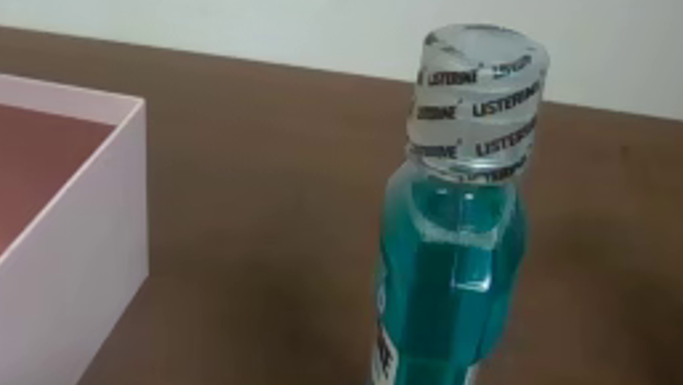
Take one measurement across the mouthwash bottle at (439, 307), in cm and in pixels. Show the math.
Actual span ≈ 3.4 cm
Edges: (376, 298), (507, 318)
Span in pixels = √((507 - 376)² + (318 - 298)²) = 133 px
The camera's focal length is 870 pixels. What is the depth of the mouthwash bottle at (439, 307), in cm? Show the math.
Distance = focal length · actual span / span in pixels = 870 · 3.4 / 133 = 22.2 cm
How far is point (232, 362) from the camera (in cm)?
36.4
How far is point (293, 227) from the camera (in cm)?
45.7
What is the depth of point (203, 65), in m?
0.635
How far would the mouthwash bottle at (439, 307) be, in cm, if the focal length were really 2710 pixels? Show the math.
Distance = focal length · actual span / span in pixels = 2710 · 3.4 / 133 = 69.3 cm
